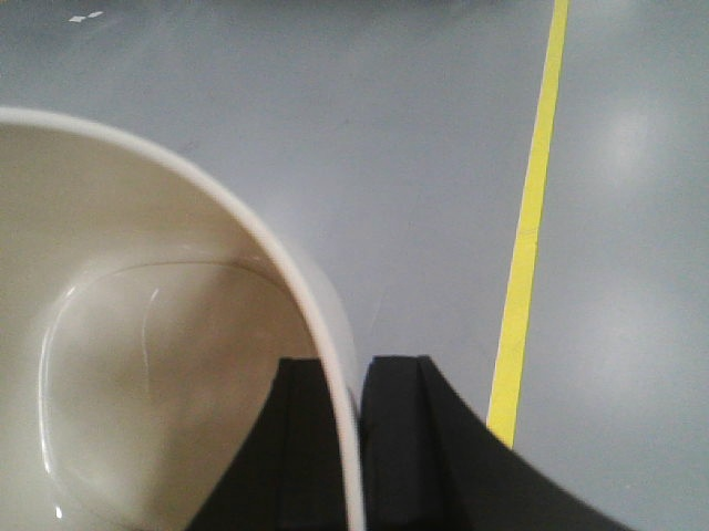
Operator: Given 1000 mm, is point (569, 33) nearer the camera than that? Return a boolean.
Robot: false
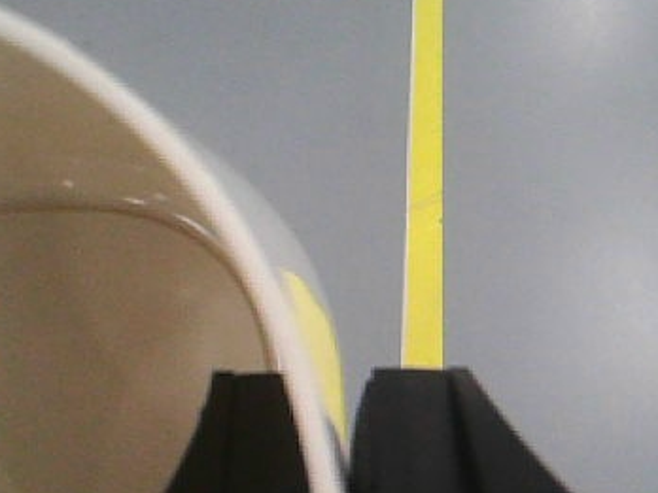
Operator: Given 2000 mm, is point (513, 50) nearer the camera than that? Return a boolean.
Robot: true
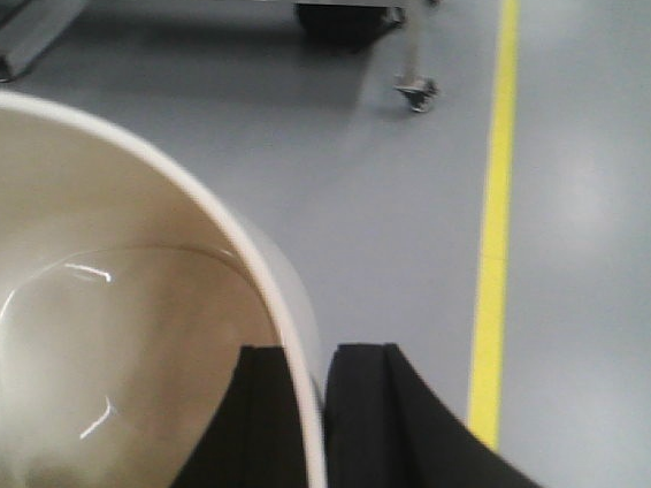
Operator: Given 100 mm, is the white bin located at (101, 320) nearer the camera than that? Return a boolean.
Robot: false
